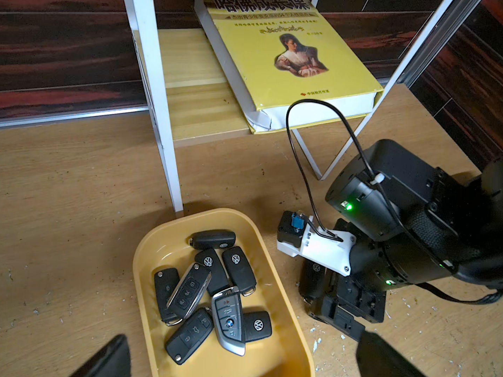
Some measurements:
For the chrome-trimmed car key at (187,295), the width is 4 centimetres.
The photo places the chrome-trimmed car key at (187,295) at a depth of 31 centimetres.
